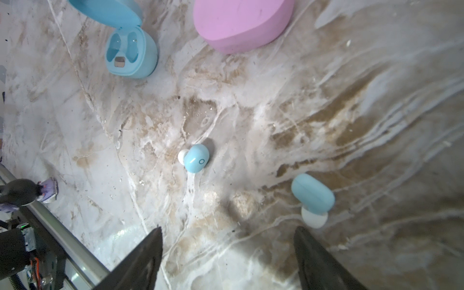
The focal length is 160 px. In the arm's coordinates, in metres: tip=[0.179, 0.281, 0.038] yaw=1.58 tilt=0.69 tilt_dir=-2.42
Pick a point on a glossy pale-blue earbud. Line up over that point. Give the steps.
Glossy pale-blue earbud: pixel (194, 158)
Spot straight below the gripper: (242, 220)
Offset right in the image ≈ -0.031 m
Offset up in the image ≈ 0.041 m
Image right, in the arm's axes = (cos(yaw), sin(yaw)) = (cos(1.58), sin(1.58)) = (-0.009, 1.000)
Image up, in the arm's axes = (-sin(yaw), cos(yaw)) = (-1.000, -0.009)
Move = offset right × image right + offset up × image up = -0.031 × (-0.009, 1.000) + 0.041 × (-1.000, -0.009) = (-0.041, -0.031) m
New position = tip + move = (0.179, 0.281) + (-0.041, -0.031) = (0.138, 0.250) m
Distance to move = √((-0.041)² + (-0.031)²) = 0.051 m
Lined up to begin with (within 0.02 m)? 0.051 ≥ 0.02, so no
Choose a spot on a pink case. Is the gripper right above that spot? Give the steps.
Pink case: pixel (237, 25)
Spot straight below the gripper: (242, 220)
Offset right in the image ≈ 0.009 m (as if seen from straight overhead; perspective puts the point's pixel left of the landing spot)
Offset up in the image ≈ 0.111 m
Image right, in the arm's axes = (cos(yaw), sin(yaw)) = (cos(1.58), sin(1.58)) = (-0.009, 1.000)
Image up, in the arm's axes = (-sin(yaw), cos(yaw)) = (-1.000, -0.009)
Move = offset right × image right + offset up × image up = 0.009 × (-0.009, 1.000) + 0.111 × (-1.000, -0.009) = (-0.111, 0.008) m
New position = tip + move = (0.179, 0.281) + (-0.111, 0.008) = (0.068, 0.289) m
Distance to move = √((-0.111)² + 0.008²) = 0.111 m
Lined up (within 0.02 m)? 0.111 ≥ 0.02, so no
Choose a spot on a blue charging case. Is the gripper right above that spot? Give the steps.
Blue charging case: pixel (131, 54)
Spot straight below the gripper: (242, 220)
Offset right in the image ≈ -0.096 m
Offset up in the image ≈ 0.125 m
Image right, in the arm's axes = (cos(yaw), sin(yaw)) = (cos(1.58), sin(1.58)) = (-0.009, 1.000)
Image up, in the arm's axes = (-sin(yaw), cos(yaw)) = (-1.000, -0.009)
Move = offset right × image right + offset up × image up = -0.096 × (-0.009, 1.000) + 0.125 × (-1.000, -0.009) = (-0.124, -0.097) m
New position = tip + move = (0.179, 0.281) + (-0.124, -0.097) = (0.055, 0.184) m
Distance to move = √((-0.124)² + (-0.097)²) = 0.157 m
Lined up (within 0.02 m)? 0.157 ≥ 0.02, so no
